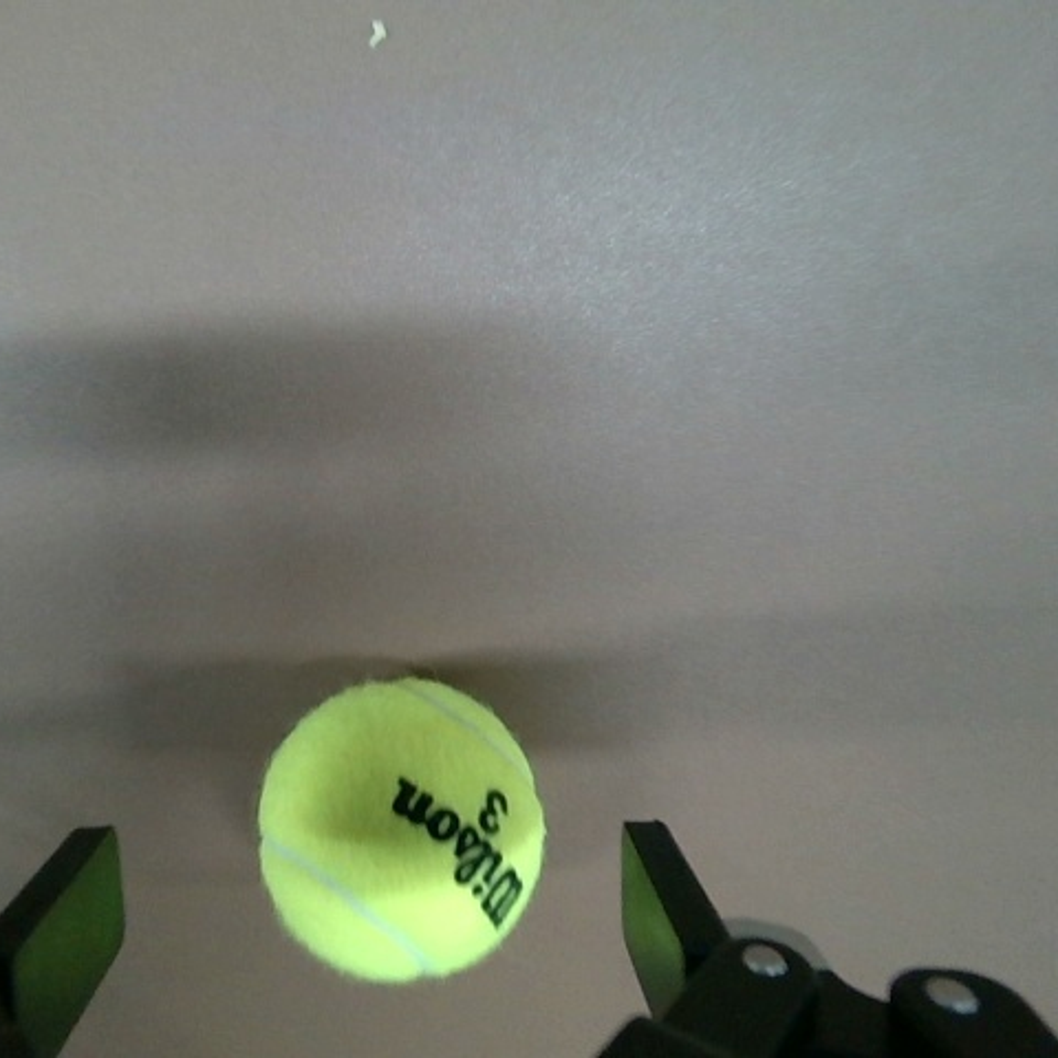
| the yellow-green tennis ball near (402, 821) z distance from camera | 0.179 m |
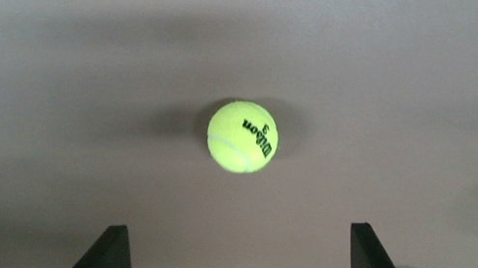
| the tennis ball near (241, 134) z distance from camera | 0.336 m |
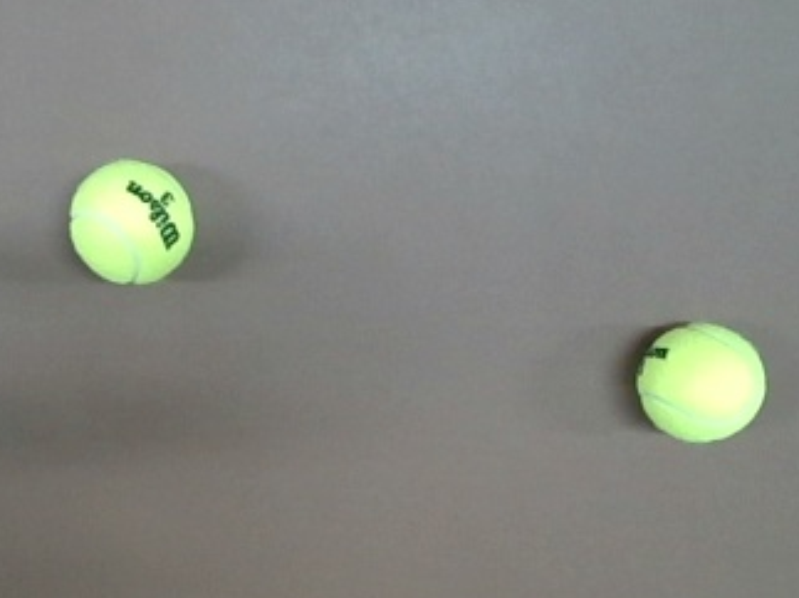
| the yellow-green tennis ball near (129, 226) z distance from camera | 0.504 m |
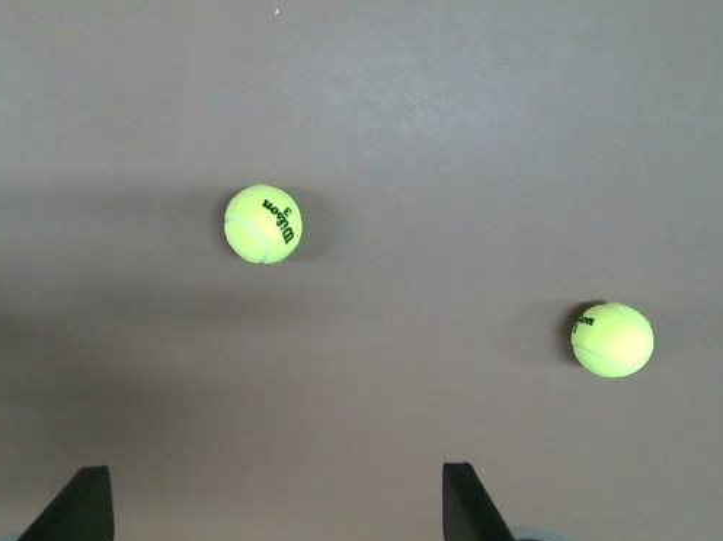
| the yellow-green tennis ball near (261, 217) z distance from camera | 0.467 m |
